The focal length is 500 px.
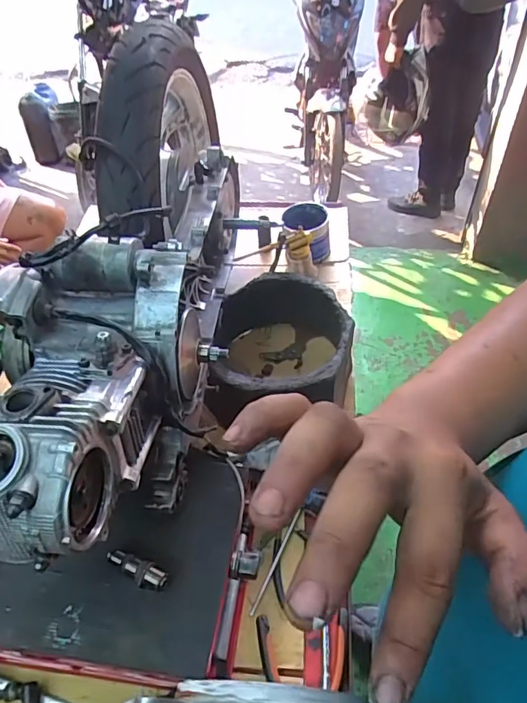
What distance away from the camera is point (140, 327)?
0.520 meters

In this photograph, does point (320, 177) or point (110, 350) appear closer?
point (110, 350)

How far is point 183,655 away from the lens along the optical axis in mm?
510

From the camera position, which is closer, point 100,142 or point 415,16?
point 100,142

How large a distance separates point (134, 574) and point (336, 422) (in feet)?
1.405

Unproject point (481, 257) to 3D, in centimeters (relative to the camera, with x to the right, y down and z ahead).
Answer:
(93.9, -40.5, 212.7)

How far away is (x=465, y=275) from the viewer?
203.3 centimetres

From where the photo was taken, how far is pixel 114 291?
0.571 m

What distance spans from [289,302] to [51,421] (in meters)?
0.587

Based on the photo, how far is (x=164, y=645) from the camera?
509 millimetres

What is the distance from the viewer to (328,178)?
7.549 ft

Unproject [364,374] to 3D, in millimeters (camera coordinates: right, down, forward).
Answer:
(358, 82, 1754)

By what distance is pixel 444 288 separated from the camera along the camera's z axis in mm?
1973

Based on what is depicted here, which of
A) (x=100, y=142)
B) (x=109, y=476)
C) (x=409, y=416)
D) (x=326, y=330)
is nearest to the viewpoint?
(x=409, y=416)

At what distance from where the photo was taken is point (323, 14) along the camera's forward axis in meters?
2.114

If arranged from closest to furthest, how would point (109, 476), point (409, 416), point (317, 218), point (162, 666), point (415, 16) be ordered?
point (409, 416) → point (109, 476) → point (162, 666) → point (317, 218) → point (415, 16)

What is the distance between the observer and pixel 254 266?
3.579 feet

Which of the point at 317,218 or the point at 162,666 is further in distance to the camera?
the point at 317,218

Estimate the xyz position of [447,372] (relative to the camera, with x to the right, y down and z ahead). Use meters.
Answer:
(0.120, 0.013, 0.323)

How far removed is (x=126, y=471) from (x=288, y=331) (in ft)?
1.775

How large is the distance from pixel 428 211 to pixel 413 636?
8.193ft

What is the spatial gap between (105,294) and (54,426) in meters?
0.219

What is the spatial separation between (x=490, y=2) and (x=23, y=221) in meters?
1.715
